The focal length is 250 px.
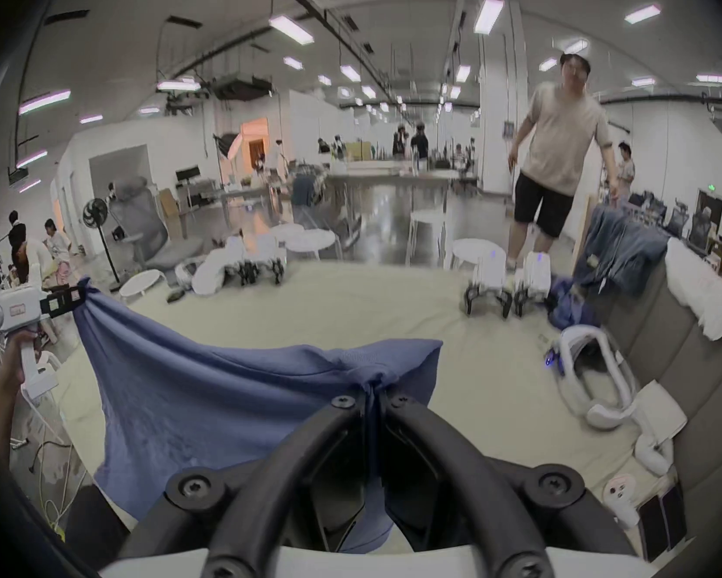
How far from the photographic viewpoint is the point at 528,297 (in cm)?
70.2

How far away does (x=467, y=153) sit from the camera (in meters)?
5.497

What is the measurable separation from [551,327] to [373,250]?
7.199 feet

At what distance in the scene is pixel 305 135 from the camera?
6.083 m

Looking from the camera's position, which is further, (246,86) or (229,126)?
(229,126)

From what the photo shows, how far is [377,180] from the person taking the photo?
2.120 meters

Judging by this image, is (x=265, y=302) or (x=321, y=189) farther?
(x=321, y=189)

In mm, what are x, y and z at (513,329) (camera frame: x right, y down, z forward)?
(458, 127, 651)

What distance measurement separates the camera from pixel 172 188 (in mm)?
5458

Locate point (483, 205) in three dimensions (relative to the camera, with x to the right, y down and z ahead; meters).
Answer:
(2.462, -1.692, 4.413)

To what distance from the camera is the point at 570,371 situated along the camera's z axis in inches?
16.31

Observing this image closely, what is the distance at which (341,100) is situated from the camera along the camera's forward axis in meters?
5.906

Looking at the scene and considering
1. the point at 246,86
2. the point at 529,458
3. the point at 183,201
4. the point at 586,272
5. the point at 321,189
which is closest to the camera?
the point at 529,458

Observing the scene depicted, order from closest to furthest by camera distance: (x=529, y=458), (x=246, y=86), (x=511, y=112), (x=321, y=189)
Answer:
(x=529, y=458) < (x=321, y=189) < (x=511, y=112) < (x=246, y=86)

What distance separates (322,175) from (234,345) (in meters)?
1.989

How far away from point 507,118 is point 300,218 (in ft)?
16.859

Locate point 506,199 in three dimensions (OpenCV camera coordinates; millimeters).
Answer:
(3236, -1971, 4630)

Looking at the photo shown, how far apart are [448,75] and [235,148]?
6.399 meters

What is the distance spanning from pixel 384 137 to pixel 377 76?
6.758 ft

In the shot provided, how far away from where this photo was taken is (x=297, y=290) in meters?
0.921

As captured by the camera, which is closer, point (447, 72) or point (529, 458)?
point (529, 458)

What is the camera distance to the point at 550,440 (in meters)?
0.342

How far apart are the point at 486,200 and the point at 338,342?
530.6 cm
